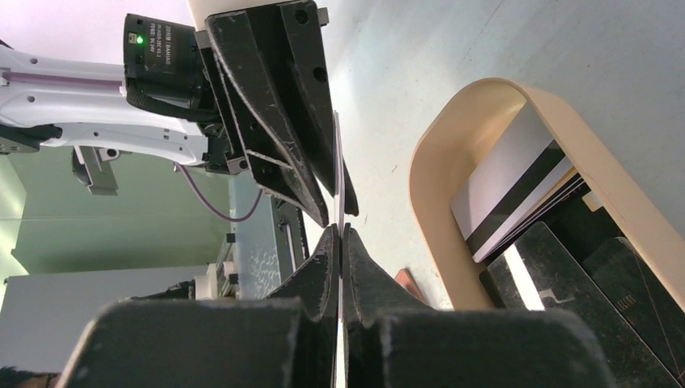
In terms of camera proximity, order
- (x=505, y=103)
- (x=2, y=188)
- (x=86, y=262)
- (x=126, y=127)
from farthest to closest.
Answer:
1. (x=86, y=262)
2. (x=2, y=188)
3. (x=126, y=127)
4. (x=505, y=103)

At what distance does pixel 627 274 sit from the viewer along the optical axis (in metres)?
0.142

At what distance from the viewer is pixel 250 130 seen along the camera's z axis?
0.210 metres

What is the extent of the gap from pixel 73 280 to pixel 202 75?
2.275m

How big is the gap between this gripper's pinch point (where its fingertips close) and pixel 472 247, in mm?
101

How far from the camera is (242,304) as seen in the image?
0.109ft

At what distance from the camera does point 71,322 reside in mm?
1806

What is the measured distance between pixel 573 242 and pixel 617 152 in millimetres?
48

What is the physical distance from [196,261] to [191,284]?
1118 mm

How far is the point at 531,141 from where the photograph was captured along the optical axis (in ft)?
0.611

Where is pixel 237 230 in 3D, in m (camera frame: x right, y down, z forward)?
(-0.302, 0.103, 0.977)

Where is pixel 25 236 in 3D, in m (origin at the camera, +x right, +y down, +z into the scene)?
(-1.596, 0.210, 1.718)

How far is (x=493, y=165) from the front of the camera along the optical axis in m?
0.210

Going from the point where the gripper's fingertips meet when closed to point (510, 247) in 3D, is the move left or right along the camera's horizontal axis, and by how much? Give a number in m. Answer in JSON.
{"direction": "right", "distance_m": 0.091}

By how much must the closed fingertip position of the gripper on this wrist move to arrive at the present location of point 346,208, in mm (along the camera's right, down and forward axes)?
(2, -9, 26)

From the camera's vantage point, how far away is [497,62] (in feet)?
0.741

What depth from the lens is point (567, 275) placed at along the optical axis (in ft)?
0.533

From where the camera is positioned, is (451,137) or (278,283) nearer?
(451,137)

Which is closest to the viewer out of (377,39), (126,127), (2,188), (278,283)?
(377,39)

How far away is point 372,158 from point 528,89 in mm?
205

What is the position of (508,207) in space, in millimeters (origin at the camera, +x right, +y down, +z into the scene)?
(90, 7, 191)

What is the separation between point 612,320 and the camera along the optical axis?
0.477 feet

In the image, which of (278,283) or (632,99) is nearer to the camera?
(632,99)

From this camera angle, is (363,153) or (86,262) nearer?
(363,153)

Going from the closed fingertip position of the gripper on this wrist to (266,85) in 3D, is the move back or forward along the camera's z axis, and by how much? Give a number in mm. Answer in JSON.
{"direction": "forward", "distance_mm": 34}

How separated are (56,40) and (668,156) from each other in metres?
0.918

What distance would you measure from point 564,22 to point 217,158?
49.5cm
